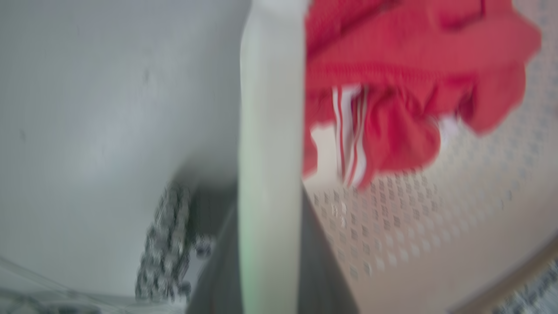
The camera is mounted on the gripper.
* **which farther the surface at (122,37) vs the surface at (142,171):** the surface at (142,171)
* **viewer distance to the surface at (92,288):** 519 millimeters
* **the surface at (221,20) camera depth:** 360 millimeters
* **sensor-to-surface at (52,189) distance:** 397 millimeters
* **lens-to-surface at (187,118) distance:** 415 millimeters
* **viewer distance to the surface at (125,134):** 394 millimeters
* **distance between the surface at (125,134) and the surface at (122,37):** 168 millimeters
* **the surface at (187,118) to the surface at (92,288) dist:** 524 millimeters
